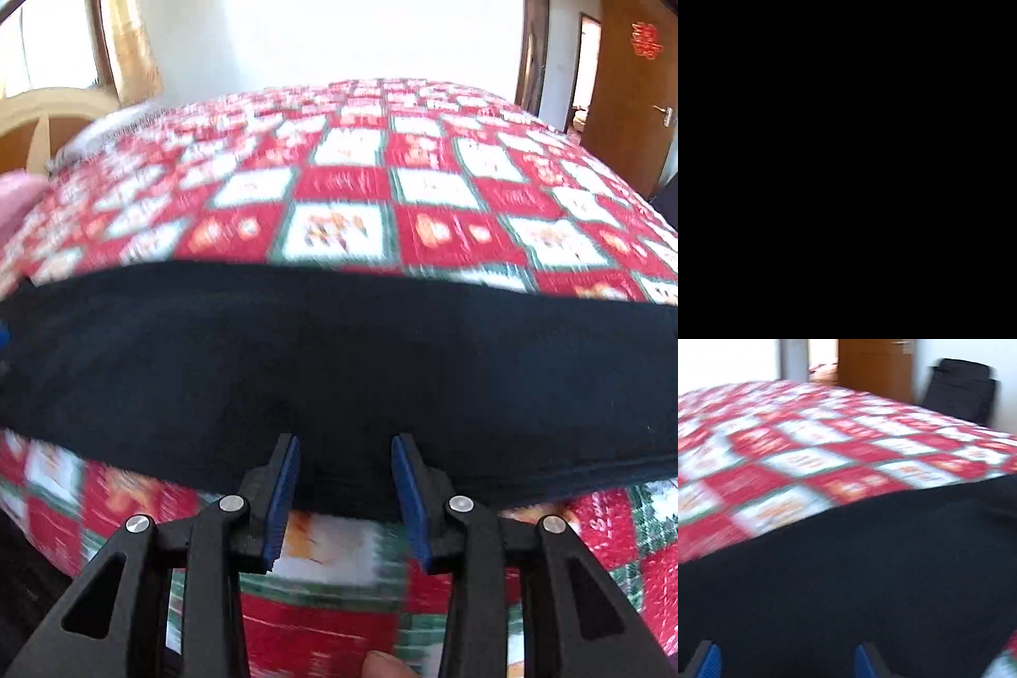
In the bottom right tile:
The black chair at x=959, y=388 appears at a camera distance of 214.6 cm.
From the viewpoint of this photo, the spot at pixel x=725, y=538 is 23.0 cm away.
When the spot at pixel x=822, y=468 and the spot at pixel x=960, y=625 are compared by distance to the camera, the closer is the spot at pixel x=960, y=625.
